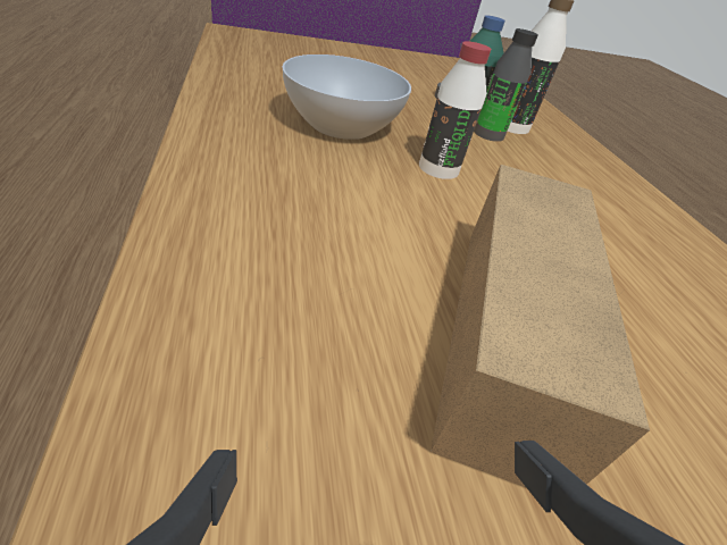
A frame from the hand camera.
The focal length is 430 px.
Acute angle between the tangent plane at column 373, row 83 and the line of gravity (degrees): 24
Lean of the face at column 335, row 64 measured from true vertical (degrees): 10
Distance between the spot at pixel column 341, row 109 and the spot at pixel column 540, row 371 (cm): 38.6
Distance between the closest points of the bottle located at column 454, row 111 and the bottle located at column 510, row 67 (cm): 12.0
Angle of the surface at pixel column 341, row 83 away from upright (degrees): 31
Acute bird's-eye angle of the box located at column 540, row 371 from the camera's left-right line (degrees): 73
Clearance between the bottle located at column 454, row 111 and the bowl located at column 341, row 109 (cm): 4.4
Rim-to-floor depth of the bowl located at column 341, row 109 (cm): 6.1
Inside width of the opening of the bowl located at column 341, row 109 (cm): 15.8
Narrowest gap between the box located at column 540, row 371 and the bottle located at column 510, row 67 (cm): 26.9
